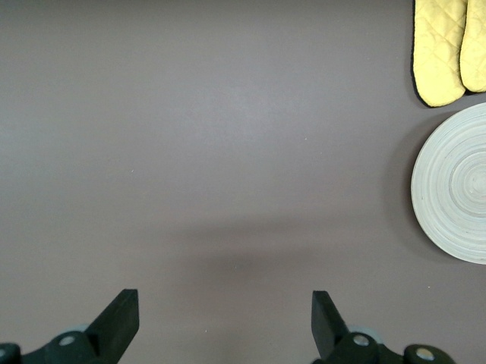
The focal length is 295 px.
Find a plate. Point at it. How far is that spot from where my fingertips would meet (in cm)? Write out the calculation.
Where the fingertips would meet: pixel (226, 296), depth ≈ 16.4 cm
Plate: pixel (456, 183), depth ≈ 54.3 cm
Forward = object depth − fingertip depth = 54.3 − 16.4 = 37.9 cm
Right of the fingertips ≈ 40.3 cm
Down from the fingertips ≈ -6.6 cm
Straight-line distance = √(forward² + right² + down²) = √(37.9² + 40.3² + (-6.6)²) = 55.7 cm
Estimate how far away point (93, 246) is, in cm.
58.8
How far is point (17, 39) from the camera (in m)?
0.554
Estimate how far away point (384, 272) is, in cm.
57.7
